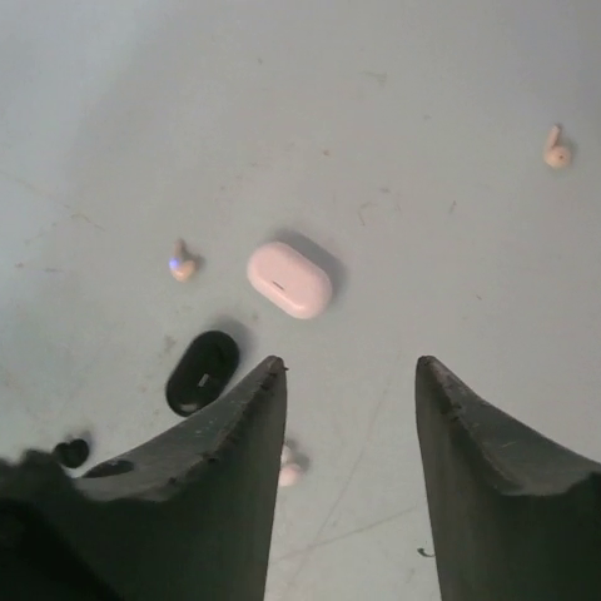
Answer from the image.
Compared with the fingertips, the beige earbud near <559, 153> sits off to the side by 0.15 m to the right.
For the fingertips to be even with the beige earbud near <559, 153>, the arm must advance 0.24 m.
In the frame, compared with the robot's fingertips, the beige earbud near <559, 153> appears higher.
